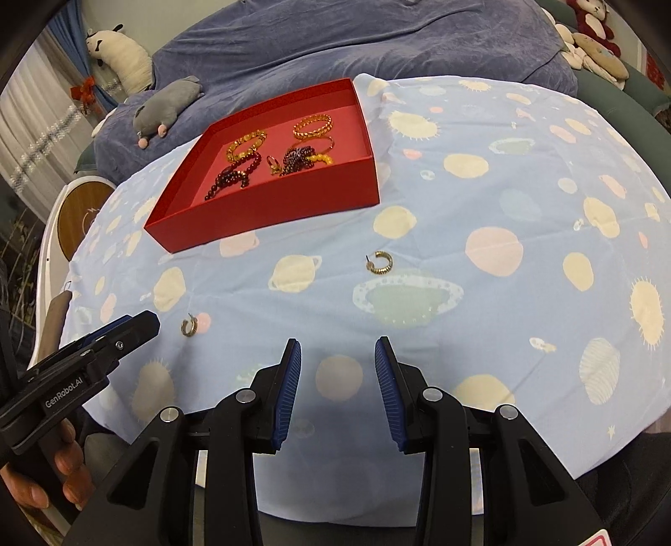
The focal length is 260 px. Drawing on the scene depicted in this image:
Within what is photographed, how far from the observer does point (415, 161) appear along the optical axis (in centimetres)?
22.8

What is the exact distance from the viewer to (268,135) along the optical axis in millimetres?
341

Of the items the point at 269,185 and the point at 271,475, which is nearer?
the point at 271,475

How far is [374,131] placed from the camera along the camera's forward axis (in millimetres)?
266

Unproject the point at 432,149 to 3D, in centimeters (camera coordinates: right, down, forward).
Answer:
(10.0, -14.0, 23.5)

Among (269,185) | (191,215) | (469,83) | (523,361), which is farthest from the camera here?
(469,83)

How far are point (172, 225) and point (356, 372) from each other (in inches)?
8.57

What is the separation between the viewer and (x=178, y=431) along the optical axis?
0.191 ft

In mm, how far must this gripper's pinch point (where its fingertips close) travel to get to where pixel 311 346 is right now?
41

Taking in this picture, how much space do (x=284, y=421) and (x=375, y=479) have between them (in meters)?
0.08

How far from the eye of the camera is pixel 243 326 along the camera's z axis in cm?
18.6

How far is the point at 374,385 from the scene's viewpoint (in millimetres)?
144

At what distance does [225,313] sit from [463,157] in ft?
0.88

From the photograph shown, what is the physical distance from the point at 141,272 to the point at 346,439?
30.0cm

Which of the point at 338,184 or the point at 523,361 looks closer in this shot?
the point at 523,361

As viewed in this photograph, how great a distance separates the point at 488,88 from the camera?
0.30 m

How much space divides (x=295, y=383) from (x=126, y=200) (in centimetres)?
60.6

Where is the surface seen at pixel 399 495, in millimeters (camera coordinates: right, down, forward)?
(35, 119, 107)

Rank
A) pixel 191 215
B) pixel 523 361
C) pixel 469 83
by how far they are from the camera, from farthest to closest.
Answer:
pixel 469 83 > pixel 191 215 > pixel 523 361

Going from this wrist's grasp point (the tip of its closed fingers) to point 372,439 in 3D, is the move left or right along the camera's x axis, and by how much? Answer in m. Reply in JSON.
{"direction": "right", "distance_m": 0.019}

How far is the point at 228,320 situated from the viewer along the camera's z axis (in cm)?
19.3

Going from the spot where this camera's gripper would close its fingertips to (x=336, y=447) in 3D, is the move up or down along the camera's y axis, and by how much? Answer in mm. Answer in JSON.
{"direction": "down", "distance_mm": 60}

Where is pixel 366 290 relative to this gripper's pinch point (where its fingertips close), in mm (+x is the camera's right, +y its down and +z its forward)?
(19, -31, 47)

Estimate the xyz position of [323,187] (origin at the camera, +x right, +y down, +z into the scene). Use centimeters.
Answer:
(-1.0, -7.4, 19.4)

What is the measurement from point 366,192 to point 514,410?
0.18 m

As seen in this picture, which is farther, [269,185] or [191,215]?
[191,215]

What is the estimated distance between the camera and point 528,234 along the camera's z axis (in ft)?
0.54
